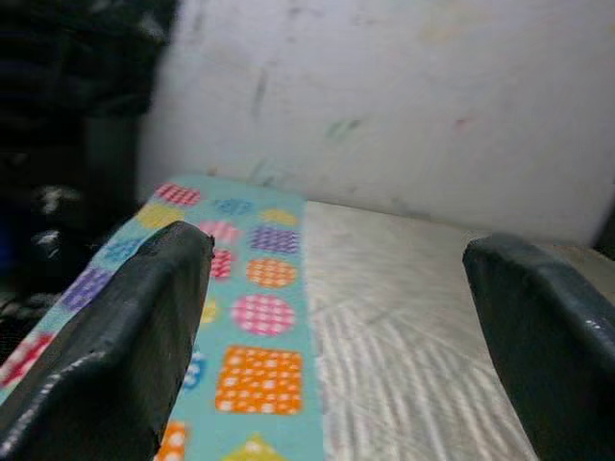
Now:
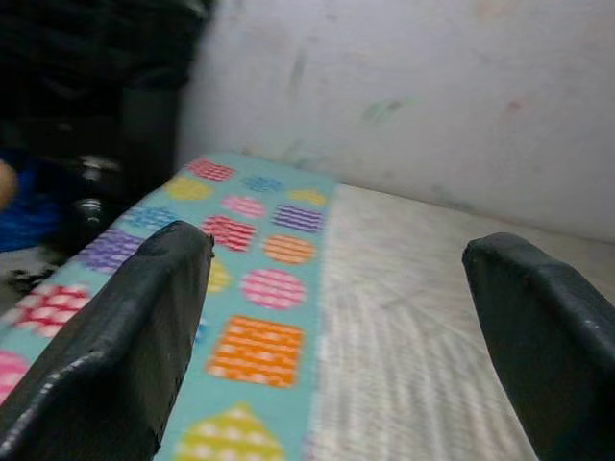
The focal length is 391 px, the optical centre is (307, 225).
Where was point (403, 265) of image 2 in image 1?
[379, 279]
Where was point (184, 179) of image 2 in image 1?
[154, 206]
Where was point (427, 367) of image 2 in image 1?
[417, 377]
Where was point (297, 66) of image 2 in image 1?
[259, 88]
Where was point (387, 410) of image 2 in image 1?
[390, 424]
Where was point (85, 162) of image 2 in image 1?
[45, 195]
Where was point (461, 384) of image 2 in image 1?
[451, 390]
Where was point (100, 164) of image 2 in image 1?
[61, 196]
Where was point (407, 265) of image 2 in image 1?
[383, 278]
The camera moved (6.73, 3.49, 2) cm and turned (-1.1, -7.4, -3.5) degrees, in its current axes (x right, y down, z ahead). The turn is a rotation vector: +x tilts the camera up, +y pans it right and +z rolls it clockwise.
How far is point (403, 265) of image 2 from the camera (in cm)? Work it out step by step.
In image 1: (379, 279)
Lens distortion: small
Without the rotation = (379, 279) rotated by (1.1, 7.4, 3.5) degrees = (429, 279)
Disparity in x = 429 - 403 = 26 px
Pixels from centre = 429 - 307 = 122 px
Depth = (focal length * move right - pixels from centre * move ahead) / disparity = (391 * 6.73 - 122 * 2) / 26 = (2631.43 - 244) / 26 = 2387.43 / 26 = 91.8 cm
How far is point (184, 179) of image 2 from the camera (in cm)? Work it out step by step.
In image 1: (154, 206)
Lens distortion: small
Without the rotation = (154, 206) rotated by (1.1, 7.4, 3.5) degrees = (211, 192)
Disparity in x = 211 - 184 = 27 px
Pixels from centre = 211 - 307 = -96 px
Depth = (focal length * move right - pixels from centre * move ahead) / disparity = (391 * 6.73 - (-96) * 2) / 27 = (2631.43 - (-192)) / 27 = 2823.43 / 27 = 104.6 cm
